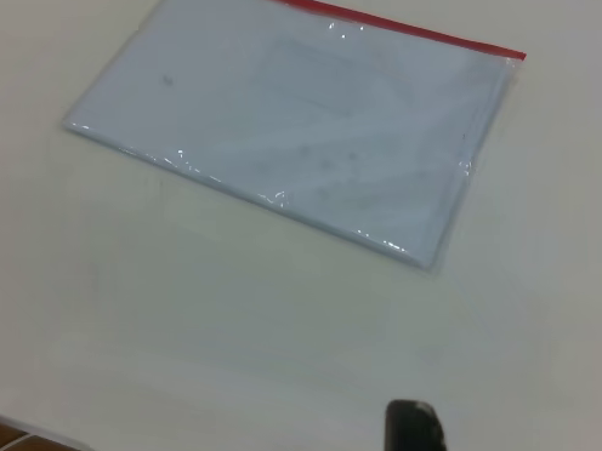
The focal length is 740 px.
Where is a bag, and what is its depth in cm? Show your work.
Pixel: (294, 123)
Edge pixels: (137, 31), (475, 162)
Size in pixels = √((475 − 137)² + (162 − 31)²) = 362 px
Actual size ≈ 31.4 cm
Distance = focal length × actual size / size in pixels = 740 × 31.4 / 362 = 64.2 cm
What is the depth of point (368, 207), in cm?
56.8
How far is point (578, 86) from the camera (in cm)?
65.0
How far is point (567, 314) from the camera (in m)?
0.528
